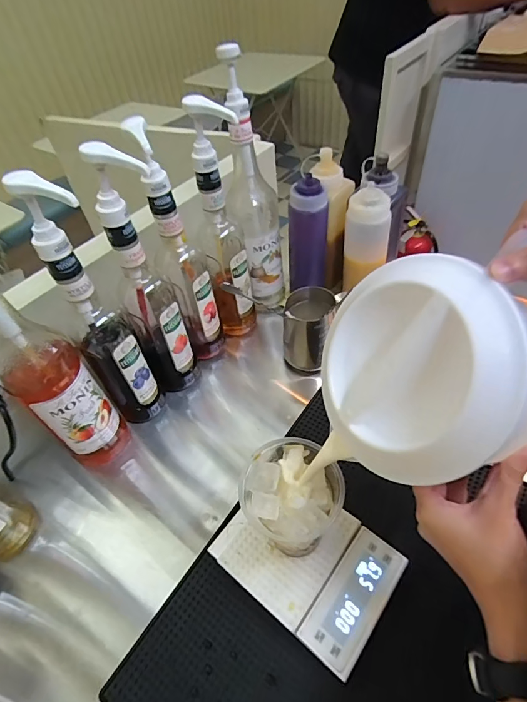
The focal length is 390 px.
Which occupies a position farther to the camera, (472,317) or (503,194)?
(503,194)

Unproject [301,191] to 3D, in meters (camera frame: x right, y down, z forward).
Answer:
(0.058, -0.238, 0.579)

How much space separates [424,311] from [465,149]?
129.4cm

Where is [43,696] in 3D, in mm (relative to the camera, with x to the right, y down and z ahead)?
(-326, 511, 573)

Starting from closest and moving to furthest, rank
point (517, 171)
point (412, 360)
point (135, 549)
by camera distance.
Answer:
point (412, 360)
point (135, 549)
point (517, 171)

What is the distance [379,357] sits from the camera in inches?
11.39

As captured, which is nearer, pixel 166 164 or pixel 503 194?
pixel 166 164

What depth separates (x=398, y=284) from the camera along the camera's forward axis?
0.27 metres

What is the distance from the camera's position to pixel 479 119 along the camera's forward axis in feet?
3.79

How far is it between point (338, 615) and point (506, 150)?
138.5 cm

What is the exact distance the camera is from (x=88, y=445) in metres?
0.53

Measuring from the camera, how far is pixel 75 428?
0.49 metres

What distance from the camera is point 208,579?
449 millimetres

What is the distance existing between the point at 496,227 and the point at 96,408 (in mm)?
1538

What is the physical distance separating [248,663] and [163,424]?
1.126 feet

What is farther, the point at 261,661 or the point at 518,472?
the point at 261,661

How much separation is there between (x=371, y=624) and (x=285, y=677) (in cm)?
10.1

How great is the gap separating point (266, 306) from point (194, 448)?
32.7 cm

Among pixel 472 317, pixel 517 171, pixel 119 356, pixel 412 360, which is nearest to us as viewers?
pixel 472 317

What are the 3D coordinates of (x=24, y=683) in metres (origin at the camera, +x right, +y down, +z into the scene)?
(-0.345, 0.479, 0.558)

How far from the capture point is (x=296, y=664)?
1.292 feet

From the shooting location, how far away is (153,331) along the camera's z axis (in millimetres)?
550

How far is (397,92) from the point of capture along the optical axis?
1.21 m
